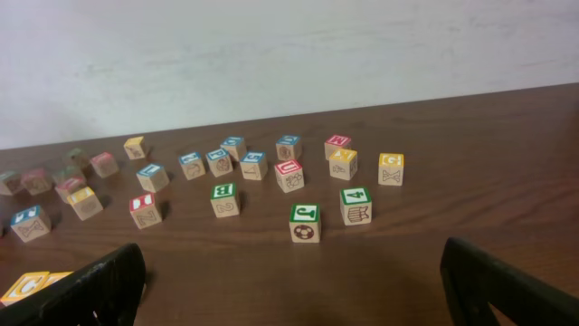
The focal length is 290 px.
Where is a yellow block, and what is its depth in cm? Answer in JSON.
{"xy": [391, 159], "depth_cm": 37.7}
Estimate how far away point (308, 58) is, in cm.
56.4
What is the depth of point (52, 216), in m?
0.425
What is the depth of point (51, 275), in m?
0.289
